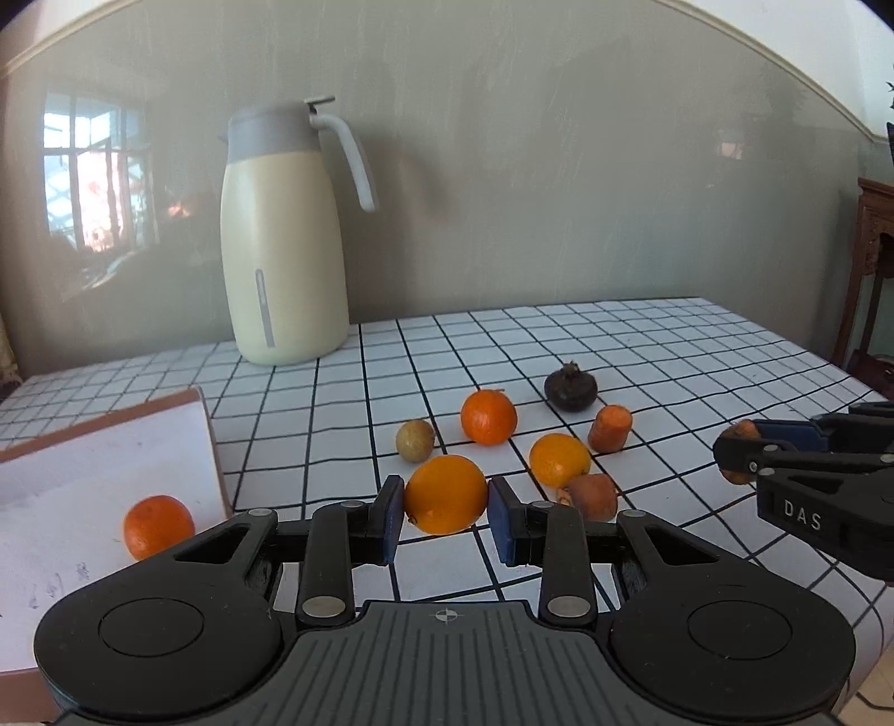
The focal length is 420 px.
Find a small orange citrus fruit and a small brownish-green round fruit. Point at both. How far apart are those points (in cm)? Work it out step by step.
Small orange citrus fruit: pixel (445, 495), depth ≈ 14.0 cm
Small brownish-green round fruit: pixel (414, 439), depth ≈ 26.7 cm
Difference across the image ≈ 2.1 cm
Depth difference = 26.7 − 14.0 = 12.7 cm
Total distance = √(difference across the image² + depth difference²) = √(2.1² + 12.7²) = 12.9 cm
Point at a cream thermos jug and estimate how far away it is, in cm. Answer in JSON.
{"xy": [280, 235], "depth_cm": 36.5}
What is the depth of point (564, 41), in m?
0.438
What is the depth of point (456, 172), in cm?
50.6
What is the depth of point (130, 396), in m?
0.365
